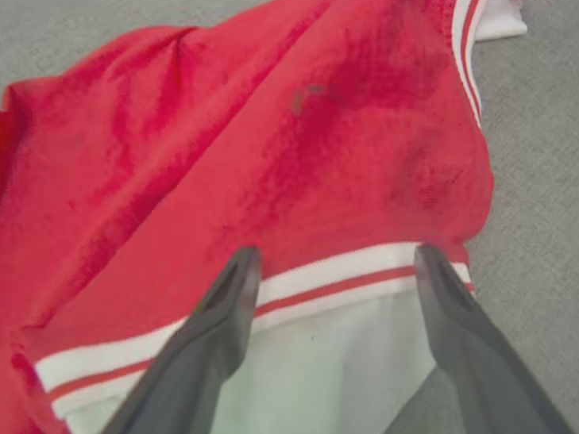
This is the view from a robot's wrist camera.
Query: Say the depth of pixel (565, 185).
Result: 169 millimetres
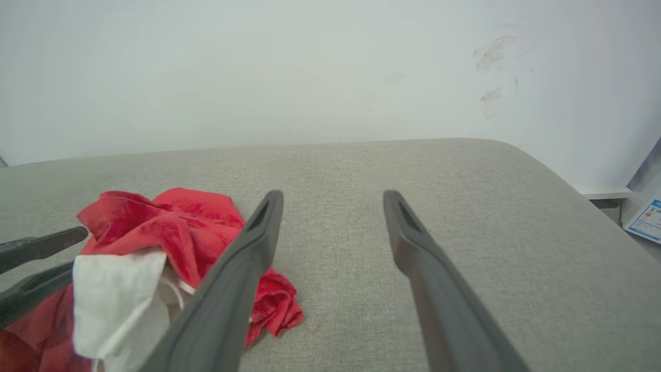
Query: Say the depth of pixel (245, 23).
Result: 495 millimetres
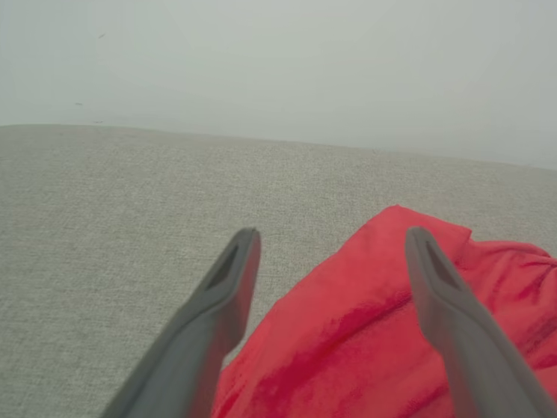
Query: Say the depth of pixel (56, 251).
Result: 267 millimetres
